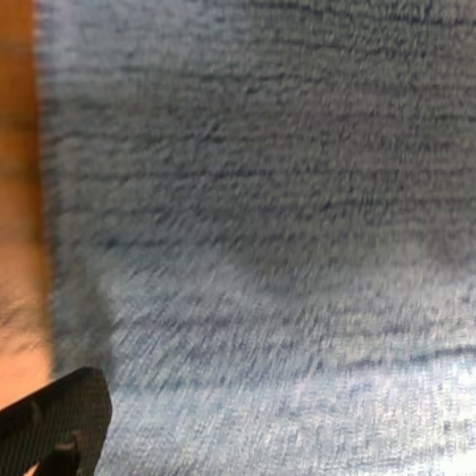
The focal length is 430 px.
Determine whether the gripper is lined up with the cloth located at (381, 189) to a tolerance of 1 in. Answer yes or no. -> No.
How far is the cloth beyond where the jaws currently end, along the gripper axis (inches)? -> About 1.5 in.
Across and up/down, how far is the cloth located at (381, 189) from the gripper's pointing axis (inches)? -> Right 0.9 in, then up 1.3 in.
